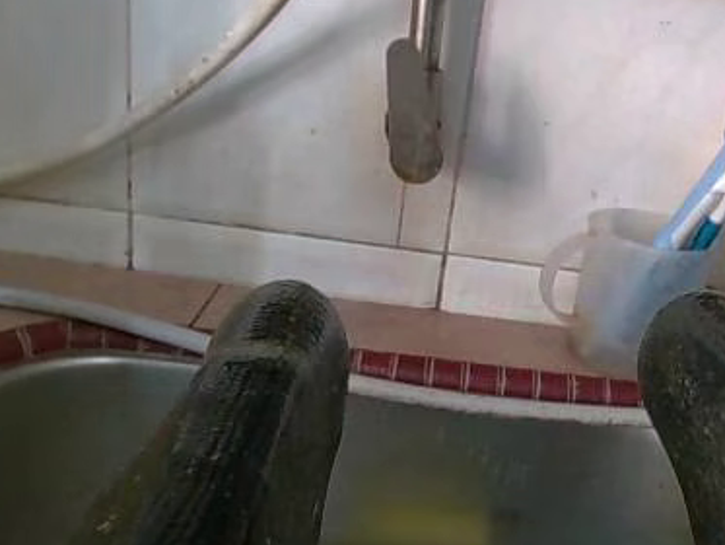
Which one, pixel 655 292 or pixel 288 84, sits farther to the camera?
pixel 288 84

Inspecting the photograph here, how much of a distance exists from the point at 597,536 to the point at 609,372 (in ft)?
0.30

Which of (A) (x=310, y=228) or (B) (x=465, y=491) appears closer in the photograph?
(B) (x=465, y=491)

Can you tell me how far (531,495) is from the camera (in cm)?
42.3

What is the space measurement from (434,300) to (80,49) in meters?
0.25

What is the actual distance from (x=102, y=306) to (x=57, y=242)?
0.09 metres

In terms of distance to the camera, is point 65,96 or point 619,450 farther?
point 65,96

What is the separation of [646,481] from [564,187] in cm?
17.1

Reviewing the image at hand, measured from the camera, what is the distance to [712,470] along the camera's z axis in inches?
3.17

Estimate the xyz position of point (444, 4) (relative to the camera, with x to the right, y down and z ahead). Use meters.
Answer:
(0.042, -0.138, 0.399)

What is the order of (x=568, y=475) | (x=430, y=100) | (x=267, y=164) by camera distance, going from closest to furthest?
(x=430, y=100), (x=568, y=475), (x=267, y=164)

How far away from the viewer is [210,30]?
0.44m

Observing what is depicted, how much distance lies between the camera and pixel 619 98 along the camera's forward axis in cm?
43.0

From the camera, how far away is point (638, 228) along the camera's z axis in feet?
1.41

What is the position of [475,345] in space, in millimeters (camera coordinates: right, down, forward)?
(65, 42, 447)

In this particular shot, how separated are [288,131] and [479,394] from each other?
0.602ft

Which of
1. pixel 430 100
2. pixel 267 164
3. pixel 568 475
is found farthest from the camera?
pixel 267 164

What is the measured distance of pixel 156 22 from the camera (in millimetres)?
439

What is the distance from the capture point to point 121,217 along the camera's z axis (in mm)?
482

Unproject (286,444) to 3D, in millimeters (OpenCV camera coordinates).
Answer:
(-7, 15, 71)

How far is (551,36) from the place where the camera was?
0.42m

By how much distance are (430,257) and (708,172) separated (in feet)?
0.56

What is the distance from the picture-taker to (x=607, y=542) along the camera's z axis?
1.387 feet
